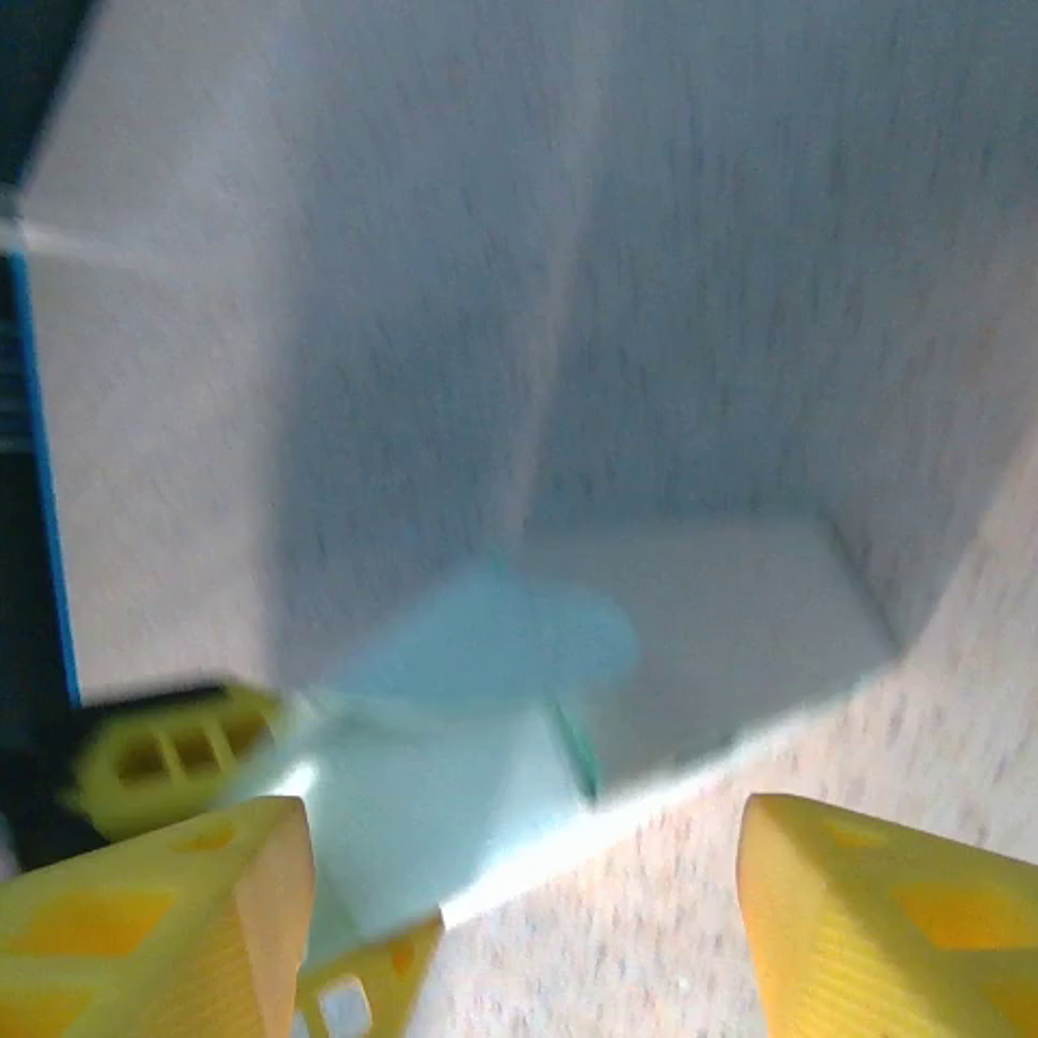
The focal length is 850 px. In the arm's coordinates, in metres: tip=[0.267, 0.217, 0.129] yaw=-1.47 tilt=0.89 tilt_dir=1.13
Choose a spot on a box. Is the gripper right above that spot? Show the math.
Box: pixel (725, 628)
Spot straight below the gripper: (956, 667)
Offset right in the image ~ -0.020 m
Offset up in the image ~ 0.013 m
Image right, in the arm's axes = (cos(yaw), sin(yaw)) = (cos(-1.47), sin(-1.47)) = (0.101, -0.995)
Image up, in the arm's axes = (-sin(yaw), cos(yaw)) = (0.995, 0.101)
Move = offset right * image right + offset up * image up = -0.020 * (0.101, -0.995) + 0.013 * (0.995, 0.101) = (0.011, 0.021) m
Target = tip + move = (0.267, 0.217) + (0.011, 0.021) = (0.278, 0.238) m
Distance to move = sqrt(0.011**2 + 0.021**2) = 0.024 m
Lined up (within 0.02 m)? 0.024 >= 0.02, so no
